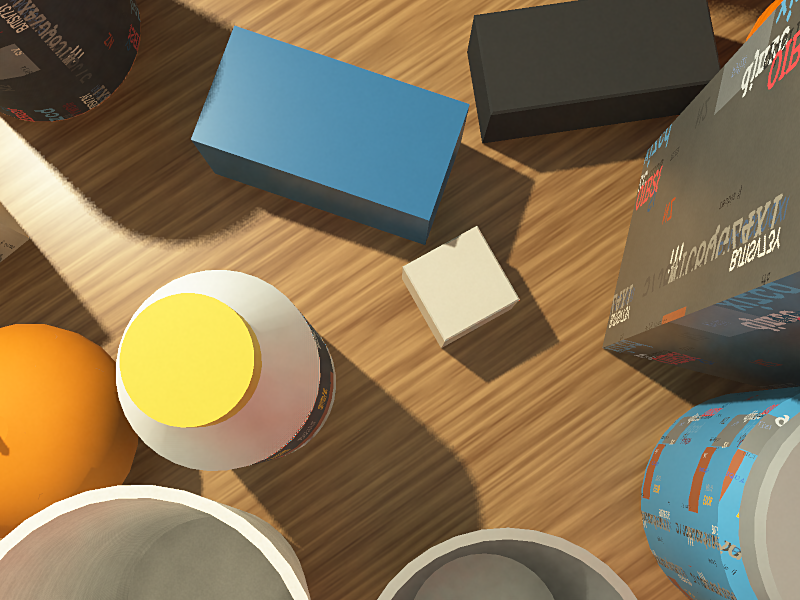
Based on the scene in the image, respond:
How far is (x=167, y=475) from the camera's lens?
0.344 meters

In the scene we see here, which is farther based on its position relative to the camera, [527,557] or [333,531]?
[333,531]

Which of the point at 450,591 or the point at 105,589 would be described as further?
the point at 450,591

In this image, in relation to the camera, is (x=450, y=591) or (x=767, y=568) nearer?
(x=767, y=568)

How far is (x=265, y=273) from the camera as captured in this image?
1.157 ft

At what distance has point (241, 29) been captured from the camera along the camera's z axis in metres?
0.319

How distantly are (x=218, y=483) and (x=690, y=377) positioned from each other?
165mm

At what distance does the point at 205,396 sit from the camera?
0.739 ft

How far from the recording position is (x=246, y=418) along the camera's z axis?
0.245m

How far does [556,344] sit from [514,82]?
0.090 m

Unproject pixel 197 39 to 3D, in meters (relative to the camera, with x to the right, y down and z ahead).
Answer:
(-0.072, -0.093, 0.363)

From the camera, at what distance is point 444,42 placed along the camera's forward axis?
36.3 cm

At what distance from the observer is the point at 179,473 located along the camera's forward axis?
34.4cm

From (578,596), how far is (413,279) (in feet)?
0.359

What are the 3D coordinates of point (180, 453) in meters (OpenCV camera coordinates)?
(-0.055, 0.038, 0.255)

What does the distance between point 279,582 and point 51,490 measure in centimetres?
8.4

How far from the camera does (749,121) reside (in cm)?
23.5

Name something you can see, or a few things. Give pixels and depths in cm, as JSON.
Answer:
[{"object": "bottle", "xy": [223, 372], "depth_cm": 22.6}, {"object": "cube", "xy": [459, 286], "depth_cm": 32.5}]
